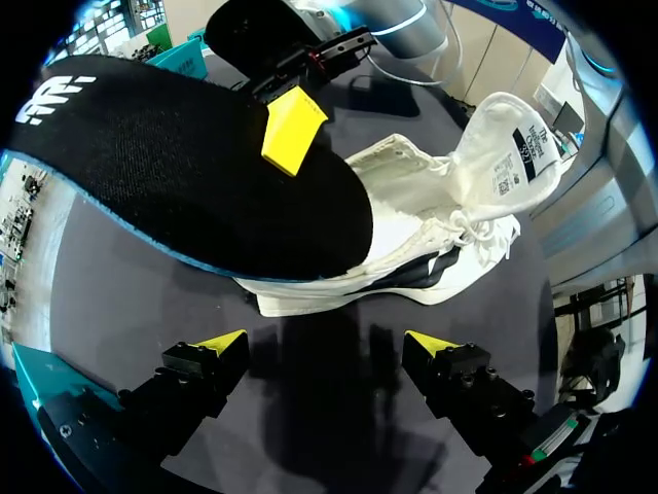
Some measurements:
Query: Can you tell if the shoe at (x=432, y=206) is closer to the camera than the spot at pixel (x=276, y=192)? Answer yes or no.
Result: No
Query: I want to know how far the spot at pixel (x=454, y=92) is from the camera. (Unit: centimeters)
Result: About 155 centimeters
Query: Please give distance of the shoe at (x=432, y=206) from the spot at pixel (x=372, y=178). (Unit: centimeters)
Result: About 7 centimeters
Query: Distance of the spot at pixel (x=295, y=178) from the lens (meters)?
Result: About 0.10 meters
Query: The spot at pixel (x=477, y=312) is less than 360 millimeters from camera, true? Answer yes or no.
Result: Yes
